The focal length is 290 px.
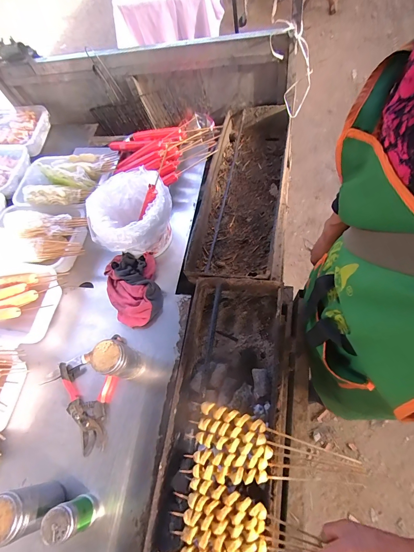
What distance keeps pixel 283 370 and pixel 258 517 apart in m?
0.372

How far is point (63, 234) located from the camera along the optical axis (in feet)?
2.435

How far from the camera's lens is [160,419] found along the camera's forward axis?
588mm

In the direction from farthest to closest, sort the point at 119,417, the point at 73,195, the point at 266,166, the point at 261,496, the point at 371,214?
the point at 266,166 → the point at 73,195 → the point at 119,417 → the point at 261,496 → the point at 371,214

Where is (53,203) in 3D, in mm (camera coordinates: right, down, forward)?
(-414, -195, 780)

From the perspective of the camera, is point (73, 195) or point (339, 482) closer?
point (73, 195)

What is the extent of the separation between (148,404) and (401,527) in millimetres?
1017

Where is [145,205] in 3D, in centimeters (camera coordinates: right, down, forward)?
(-14.3, -16.5, 67.8)

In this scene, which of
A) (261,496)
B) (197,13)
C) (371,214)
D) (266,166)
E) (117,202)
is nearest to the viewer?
(371,214)

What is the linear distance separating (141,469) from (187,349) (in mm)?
236

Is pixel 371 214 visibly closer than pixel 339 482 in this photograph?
Yes

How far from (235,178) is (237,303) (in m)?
0.389

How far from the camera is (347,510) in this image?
1.010 m

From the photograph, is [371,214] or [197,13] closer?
[371,214]

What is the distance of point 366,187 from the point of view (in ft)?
0.944

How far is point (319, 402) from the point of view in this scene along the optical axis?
1156 mm

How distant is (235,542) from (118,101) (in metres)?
1.132

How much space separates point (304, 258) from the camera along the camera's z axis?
4.817ft

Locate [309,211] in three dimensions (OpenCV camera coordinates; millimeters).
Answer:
(564, -352, 1593)

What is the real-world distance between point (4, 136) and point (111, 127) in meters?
0.346

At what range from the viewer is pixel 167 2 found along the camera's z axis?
1420 millimetres

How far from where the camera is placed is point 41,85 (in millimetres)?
960

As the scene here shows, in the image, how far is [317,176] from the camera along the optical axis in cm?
163.0
